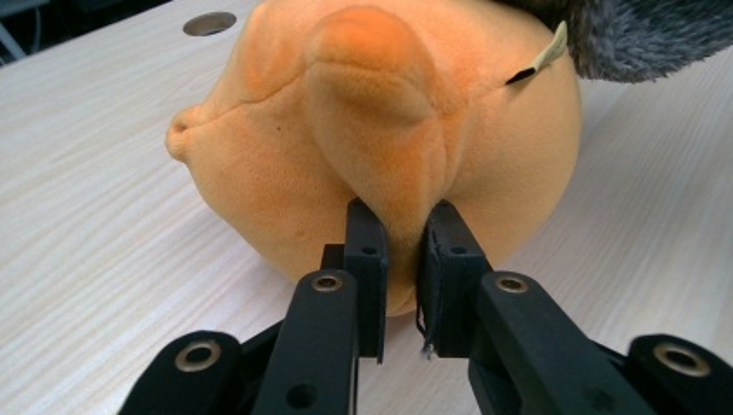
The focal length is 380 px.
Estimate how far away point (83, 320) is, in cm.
16.3
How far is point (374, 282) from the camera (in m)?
0.080
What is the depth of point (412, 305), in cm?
11.0
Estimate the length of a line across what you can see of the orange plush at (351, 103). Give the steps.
True span: about 11.1 cm
Endpoints: (246, 26), (532, 236)
Span in the image = sqrt((532 - 246)^2 + (236 - 26)^2) = 355 px
